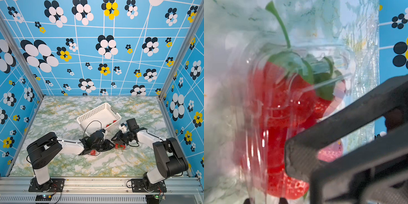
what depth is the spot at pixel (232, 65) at 101 millimetres
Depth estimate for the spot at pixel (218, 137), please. 96 millimetres
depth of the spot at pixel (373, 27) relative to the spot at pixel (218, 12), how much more 333 millimetres
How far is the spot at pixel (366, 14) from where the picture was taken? 363 millimetres
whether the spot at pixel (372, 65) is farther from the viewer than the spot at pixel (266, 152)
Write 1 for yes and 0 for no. 1
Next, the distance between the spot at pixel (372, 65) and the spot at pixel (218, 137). 404 millimetres
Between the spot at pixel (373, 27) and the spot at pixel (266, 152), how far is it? 390 millimetres
